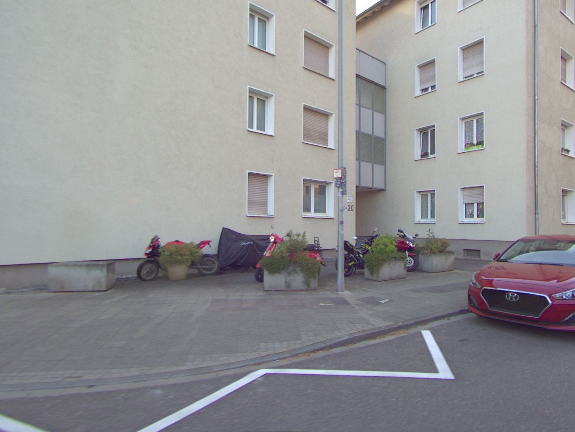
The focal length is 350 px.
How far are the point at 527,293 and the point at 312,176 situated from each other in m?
9.23

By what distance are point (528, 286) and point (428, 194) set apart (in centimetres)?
1328

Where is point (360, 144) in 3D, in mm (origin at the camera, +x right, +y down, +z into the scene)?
(3803, -3558, 18495)

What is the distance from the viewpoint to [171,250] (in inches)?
315

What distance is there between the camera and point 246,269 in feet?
35.4

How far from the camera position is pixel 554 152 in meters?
16.0

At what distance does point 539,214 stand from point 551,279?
1198 cm

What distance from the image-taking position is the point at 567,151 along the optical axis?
17.3m

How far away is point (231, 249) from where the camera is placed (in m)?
10.2

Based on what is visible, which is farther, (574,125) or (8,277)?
(574,125)

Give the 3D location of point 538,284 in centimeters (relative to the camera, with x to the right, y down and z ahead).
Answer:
(361, 95, 509)

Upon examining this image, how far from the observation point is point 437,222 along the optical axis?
1702cm

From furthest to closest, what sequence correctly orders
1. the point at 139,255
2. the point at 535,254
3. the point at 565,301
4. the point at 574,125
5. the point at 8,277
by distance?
the point at 574,125 > the point at 139,255 > the point at 8,277 > the point at 535,254 > the point at 565,301

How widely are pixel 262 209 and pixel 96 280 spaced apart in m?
6.13

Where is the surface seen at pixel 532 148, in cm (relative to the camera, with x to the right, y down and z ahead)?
(1004, -263, 1454)

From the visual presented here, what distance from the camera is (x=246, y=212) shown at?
462 inches

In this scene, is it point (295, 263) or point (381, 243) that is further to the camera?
point (381, 243)

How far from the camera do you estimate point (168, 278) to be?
7.85 metres

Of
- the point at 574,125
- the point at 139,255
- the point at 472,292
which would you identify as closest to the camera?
the point at 472,292

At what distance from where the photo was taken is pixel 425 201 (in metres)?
17.9

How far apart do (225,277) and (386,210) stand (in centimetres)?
1264

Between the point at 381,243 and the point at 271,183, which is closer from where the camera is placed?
the point at 381,243

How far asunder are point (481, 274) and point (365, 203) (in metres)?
15.0
